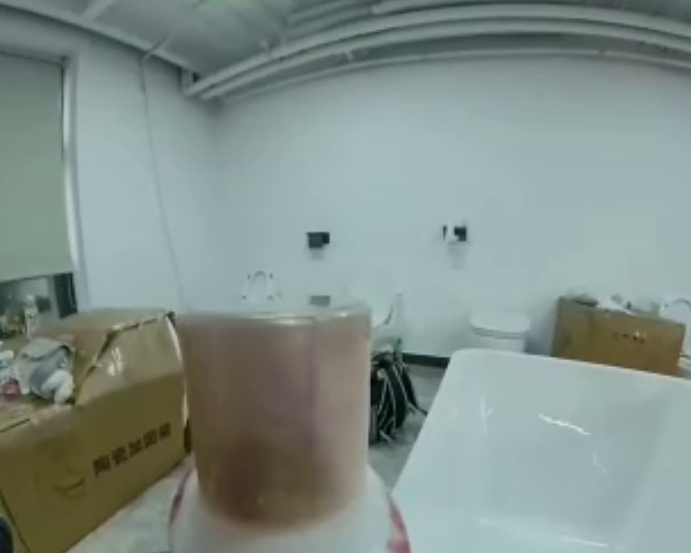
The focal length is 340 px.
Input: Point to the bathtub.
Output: (587,451)
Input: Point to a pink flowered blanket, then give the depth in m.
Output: This photo doesn't show any pink flowered blanket.
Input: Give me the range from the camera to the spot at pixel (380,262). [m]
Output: The depth is 2.98 meters.
